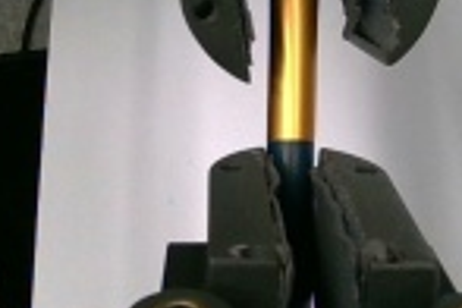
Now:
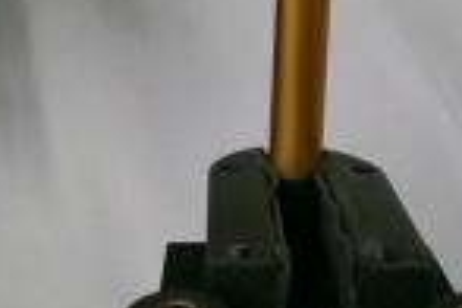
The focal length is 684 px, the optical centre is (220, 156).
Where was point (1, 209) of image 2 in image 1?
hidden
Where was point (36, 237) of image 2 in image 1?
hidden
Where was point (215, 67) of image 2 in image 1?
out of view
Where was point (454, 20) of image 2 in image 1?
out of view
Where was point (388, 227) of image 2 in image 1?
on the gripper
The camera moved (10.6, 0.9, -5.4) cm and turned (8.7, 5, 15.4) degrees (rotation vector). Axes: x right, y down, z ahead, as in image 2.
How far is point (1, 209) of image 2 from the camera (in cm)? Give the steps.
Match in image 1: hidden, so can't triangulate
Estimated depth ≈ 27.3 cm
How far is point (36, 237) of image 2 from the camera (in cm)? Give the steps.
Match in image 1: hidden, so can't triangulate
Estimated depth ≈ 26.4 cm
